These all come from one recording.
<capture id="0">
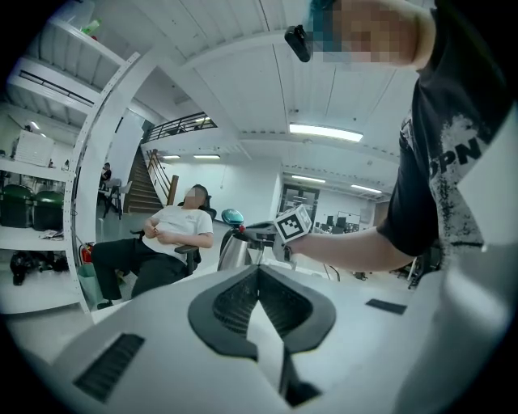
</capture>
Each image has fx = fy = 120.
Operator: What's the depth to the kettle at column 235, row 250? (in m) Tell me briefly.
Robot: 0.4 metres.
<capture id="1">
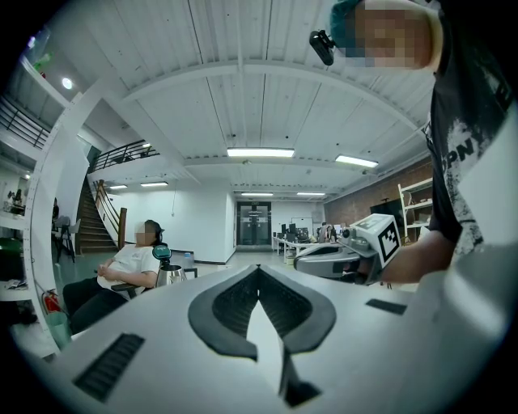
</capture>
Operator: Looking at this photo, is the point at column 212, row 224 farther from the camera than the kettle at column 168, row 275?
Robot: Yep
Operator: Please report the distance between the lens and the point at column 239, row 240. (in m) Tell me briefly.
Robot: Its depth is about 4.7 metres.
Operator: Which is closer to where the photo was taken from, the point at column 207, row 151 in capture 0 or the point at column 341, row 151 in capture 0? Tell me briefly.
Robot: The point at column 341, row 151 in capture 0, it seems.
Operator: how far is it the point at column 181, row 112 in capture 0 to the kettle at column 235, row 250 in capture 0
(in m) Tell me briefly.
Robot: Best guess: 7.1 metres.
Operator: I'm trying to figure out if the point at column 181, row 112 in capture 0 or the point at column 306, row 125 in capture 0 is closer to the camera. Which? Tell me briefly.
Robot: The point at column 306, row 125 in capture 0 is closest.
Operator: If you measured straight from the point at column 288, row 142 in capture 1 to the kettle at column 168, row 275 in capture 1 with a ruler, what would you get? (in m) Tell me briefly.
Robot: ~2.8 metres
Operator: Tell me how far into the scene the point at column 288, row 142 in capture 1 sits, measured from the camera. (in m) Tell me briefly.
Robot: The camera is 2.4 metres from the point at column 288, row 142 in capture 1.
